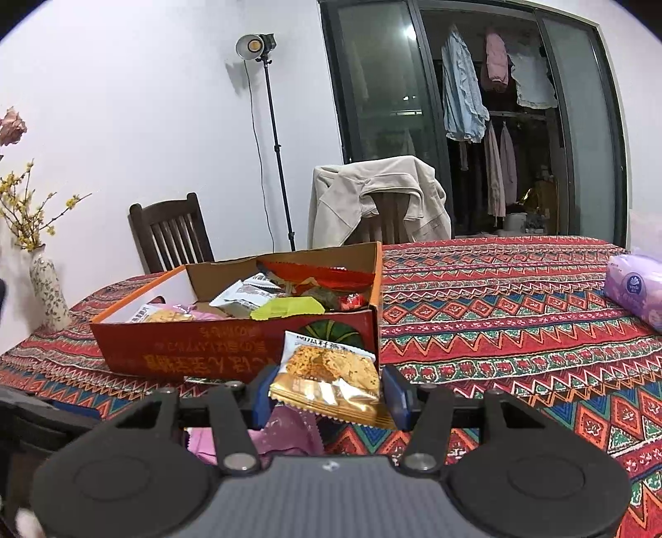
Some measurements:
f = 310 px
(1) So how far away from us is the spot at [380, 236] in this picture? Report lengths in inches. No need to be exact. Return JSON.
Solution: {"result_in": 48}
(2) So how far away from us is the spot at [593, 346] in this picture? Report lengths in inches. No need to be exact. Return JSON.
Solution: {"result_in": 9}
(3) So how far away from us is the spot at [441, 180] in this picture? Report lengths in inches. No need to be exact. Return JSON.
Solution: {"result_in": 71}
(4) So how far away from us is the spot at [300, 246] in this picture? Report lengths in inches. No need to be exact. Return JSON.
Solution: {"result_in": 76}
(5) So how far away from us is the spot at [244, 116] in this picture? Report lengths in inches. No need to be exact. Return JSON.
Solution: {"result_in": 63}
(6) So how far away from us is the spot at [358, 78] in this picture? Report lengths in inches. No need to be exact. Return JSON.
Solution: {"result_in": 66}
